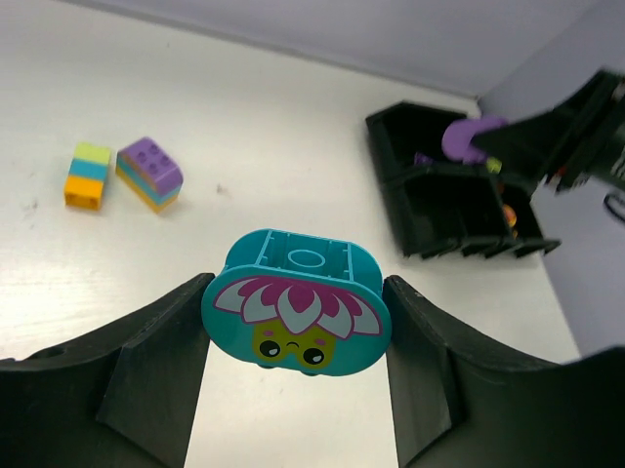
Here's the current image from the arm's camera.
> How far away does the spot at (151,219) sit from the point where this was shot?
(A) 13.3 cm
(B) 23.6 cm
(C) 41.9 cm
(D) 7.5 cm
C
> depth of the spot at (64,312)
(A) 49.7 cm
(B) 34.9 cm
B
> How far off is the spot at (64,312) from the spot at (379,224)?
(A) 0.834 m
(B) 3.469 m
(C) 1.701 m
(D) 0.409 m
D
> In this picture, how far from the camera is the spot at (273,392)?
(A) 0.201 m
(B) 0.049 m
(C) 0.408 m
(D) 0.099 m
C
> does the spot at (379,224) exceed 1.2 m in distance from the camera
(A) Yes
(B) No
B
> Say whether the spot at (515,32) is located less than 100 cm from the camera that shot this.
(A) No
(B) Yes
B
